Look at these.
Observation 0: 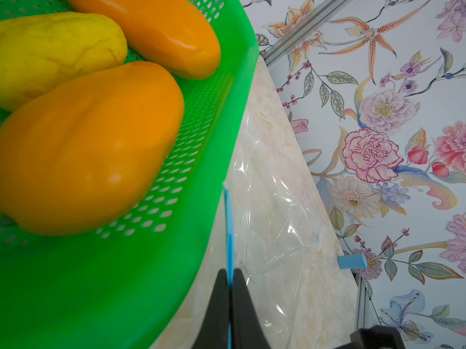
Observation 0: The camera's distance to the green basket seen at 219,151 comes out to 11.0 cm.
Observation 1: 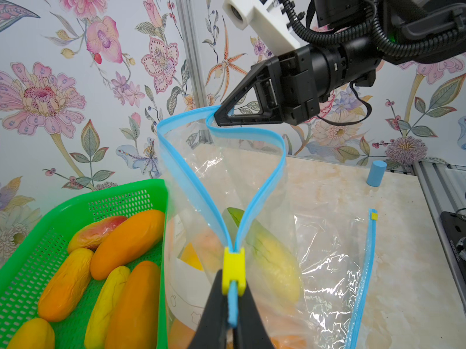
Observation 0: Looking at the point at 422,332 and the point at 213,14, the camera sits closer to the point at 213,14.
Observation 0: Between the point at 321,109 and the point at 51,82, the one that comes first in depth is the point at 51,82.
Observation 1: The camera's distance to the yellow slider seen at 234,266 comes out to 8.7 cm.
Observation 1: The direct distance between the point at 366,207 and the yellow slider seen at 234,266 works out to 48.3 cm.
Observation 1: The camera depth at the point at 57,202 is 45.1 cm.
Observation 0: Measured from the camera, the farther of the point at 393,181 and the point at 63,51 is the point at 393,181.
